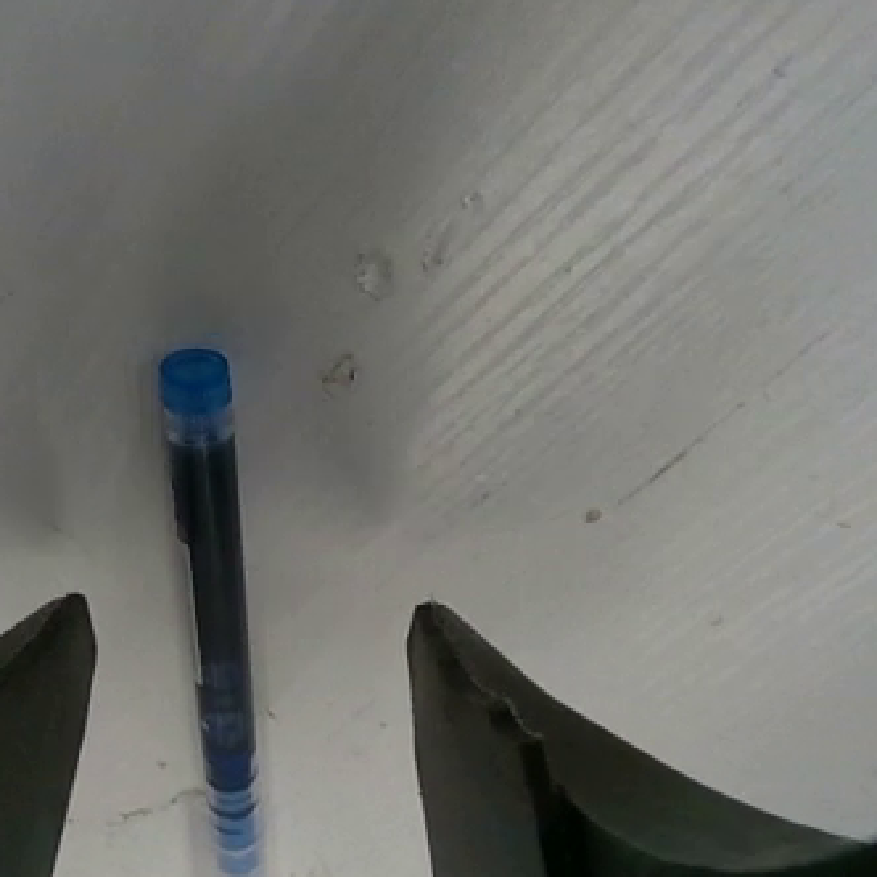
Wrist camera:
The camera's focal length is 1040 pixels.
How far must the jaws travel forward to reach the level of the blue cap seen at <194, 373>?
~2cm
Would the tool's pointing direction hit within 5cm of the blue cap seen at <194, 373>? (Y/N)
Y
